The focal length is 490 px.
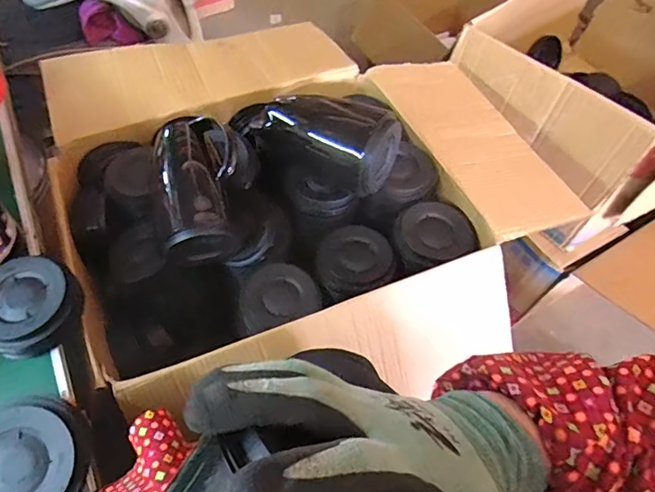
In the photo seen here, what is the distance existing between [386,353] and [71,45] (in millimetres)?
1166

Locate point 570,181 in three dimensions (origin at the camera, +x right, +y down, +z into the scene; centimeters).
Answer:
(50.6, -13.6, 107.8)

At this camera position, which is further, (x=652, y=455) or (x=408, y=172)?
(x=408, y=172)

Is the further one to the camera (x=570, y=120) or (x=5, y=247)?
(x=570, y=120)

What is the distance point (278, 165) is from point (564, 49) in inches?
45.67

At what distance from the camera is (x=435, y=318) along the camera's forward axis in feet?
2.390

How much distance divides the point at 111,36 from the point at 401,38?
3.164ft

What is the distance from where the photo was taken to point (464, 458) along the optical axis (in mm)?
250

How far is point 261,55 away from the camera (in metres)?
0.995

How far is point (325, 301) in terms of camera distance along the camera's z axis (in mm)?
770

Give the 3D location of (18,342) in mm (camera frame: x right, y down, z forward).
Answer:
(-362, 113, 548)

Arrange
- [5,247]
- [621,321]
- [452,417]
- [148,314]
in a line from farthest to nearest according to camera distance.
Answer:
[621,321] > [148,314] > [5,247] > [452,417]

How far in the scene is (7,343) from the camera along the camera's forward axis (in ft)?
1.786

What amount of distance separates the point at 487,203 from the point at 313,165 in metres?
0.372

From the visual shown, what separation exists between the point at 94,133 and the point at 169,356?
405 mm

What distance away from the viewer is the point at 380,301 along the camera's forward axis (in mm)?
704

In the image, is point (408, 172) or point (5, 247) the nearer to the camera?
point (5, 247)

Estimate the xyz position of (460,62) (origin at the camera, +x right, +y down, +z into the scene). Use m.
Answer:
(0.289, -0.403, 1.103)

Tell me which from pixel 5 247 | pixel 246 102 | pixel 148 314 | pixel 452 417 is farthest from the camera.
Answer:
pixel 246 102

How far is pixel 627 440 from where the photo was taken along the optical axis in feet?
0.917

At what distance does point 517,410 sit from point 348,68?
0.815m

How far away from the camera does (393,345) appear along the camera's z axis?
2.376 feet

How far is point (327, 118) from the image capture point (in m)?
0.779
